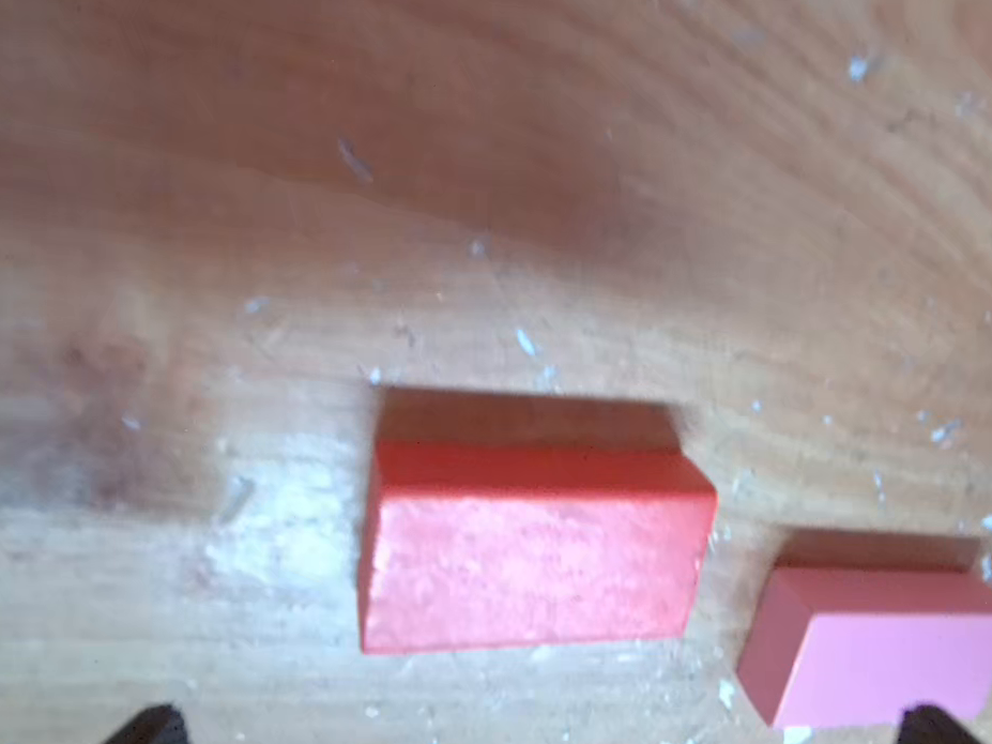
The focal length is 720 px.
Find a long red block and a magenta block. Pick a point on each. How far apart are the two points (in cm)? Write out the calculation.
Long red block: pixel (522, 545), depth ≈ 11.9 cm
Magenta block: pixel (865, 642), depth ≈ 15.1 cm
Offset in the image plane ≈ 7.6 cm
Depth offset = 15.1 − 11.9 = 3.2 cm
Straight-line distance = √(offset in the image plane² + depth offset²) = √(7.6² + 3.2²) = 8.2 cm
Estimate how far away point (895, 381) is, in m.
0.152
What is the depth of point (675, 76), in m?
0.118
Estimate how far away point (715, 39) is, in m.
0.118
